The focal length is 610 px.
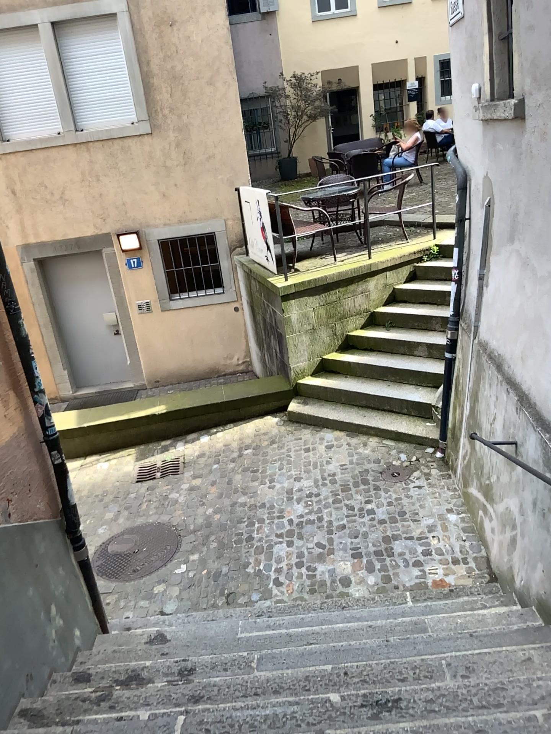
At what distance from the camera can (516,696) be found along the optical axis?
228 centimetres

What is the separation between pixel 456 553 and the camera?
14.1ft

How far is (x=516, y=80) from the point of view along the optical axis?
3.34 meters

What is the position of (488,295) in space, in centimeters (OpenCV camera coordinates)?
(148, -44, 423)

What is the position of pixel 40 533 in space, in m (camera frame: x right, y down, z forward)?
(-1.21, 0.91, 3.18)

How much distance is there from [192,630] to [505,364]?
2529 mm

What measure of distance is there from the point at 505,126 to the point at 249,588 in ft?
11.3

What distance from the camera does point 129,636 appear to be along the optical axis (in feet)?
12.0

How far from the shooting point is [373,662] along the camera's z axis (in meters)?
2.76

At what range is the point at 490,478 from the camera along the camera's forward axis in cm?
404

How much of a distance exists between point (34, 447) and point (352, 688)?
1.97 metres

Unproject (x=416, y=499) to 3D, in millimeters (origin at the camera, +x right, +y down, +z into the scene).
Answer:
(1153, 1138, 4977)

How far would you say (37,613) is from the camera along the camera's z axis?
3066mm

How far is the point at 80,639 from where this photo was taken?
3.54 m

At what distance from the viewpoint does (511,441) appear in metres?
3.71

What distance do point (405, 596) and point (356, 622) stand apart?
0.59m

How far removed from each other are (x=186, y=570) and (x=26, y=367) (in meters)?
2.11
